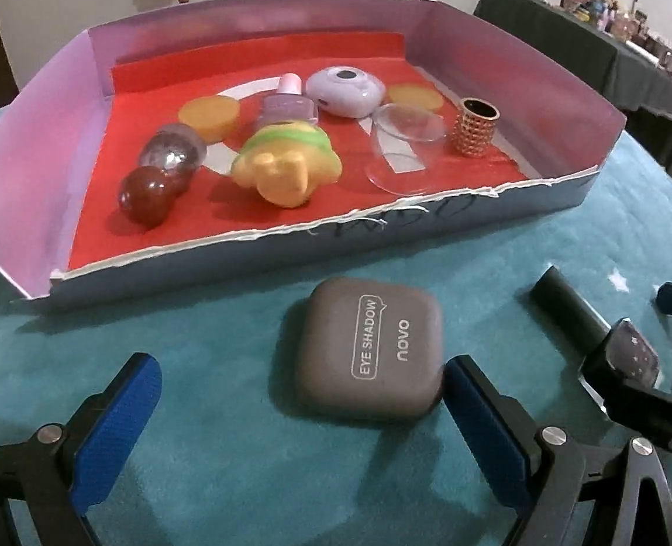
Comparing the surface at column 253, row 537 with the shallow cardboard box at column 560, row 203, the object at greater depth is the shallow cardboard box at column 560, row 203.
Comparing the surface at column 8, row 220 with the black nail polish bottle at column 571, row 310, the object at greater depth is the black nail polish bottle at column 571, row 310.
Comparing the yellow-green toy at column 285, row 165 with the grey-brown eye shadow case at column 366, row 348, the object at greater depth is the yellow-green toy.
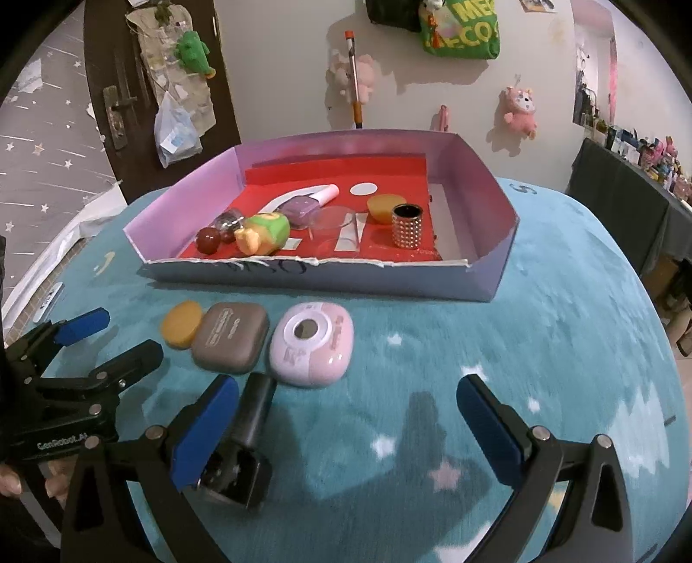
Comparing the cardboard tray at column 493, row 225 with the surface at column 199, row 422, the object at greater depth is the cardboard tray at column 493, row 225.
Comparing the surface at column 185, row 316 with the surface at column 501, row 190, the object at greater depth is the surface at column 185, row 316.
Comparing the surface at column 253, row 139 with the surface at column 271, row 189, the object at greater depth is the surface at column 253, row 139.
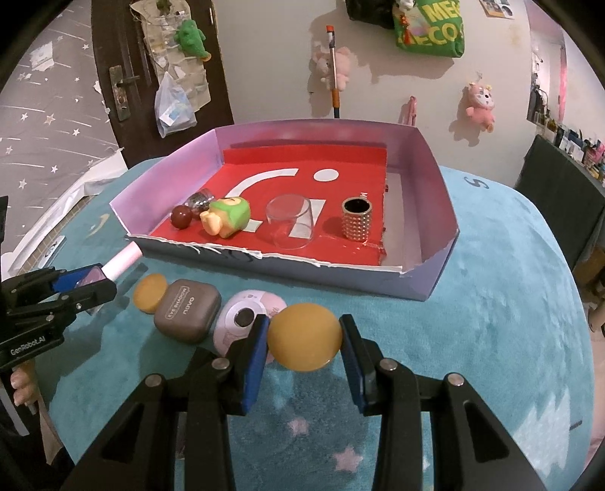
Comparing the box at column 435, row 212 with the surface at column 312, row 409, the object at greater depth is the box at column 435, row 212.
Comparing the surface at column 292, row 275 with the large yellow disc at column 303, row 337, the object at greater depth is the surface at column 292, row 275.
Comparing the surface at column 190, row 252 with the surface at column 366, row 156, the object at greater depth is the surface at column 366, row 156.
